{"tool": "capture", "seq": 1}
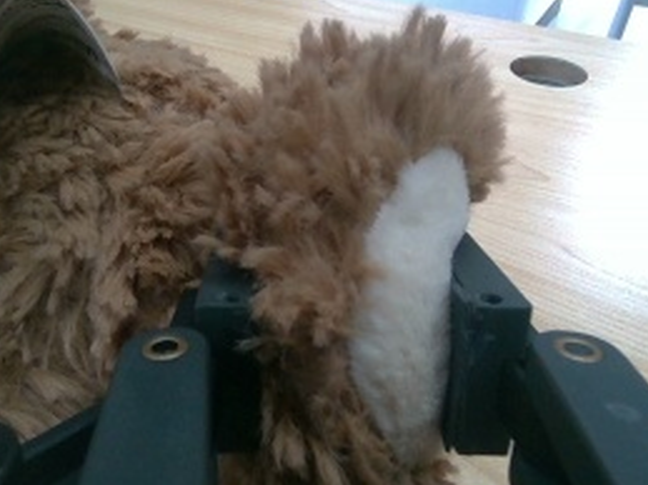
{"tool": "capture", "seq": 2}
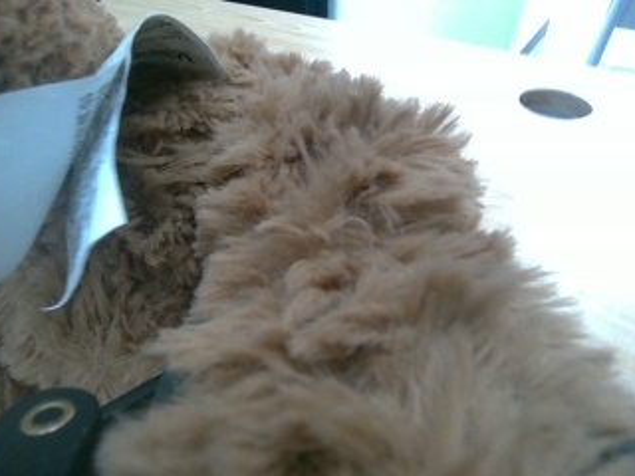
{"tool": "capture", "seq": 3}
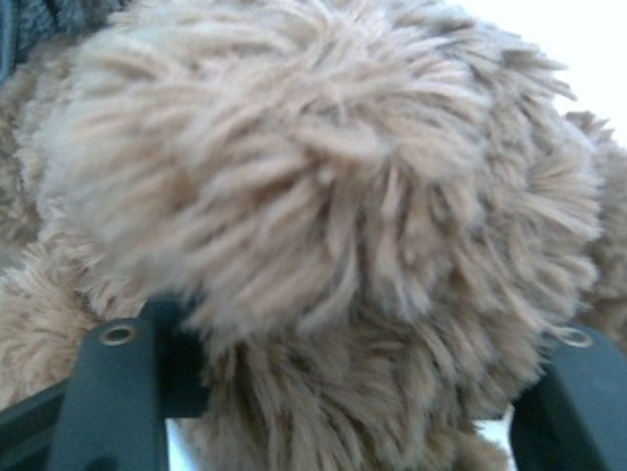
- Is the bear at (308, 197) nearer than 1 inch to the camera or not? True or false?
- false
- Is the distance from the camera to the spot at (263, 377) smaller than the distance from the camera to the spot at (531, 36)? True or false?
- true
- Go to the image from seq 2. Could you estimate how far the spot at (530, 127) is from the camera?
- 12.0 inches
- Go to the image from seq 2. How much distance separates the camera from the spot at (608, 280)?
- 8.1 inches
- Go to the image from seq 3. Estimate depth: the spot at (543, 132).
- 2.9 inches
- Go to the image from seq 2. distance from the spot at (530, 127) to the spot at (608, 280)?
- 5.5 inches
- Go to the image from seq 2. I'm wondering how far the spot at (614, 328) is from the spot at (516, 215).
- 2.9 inches
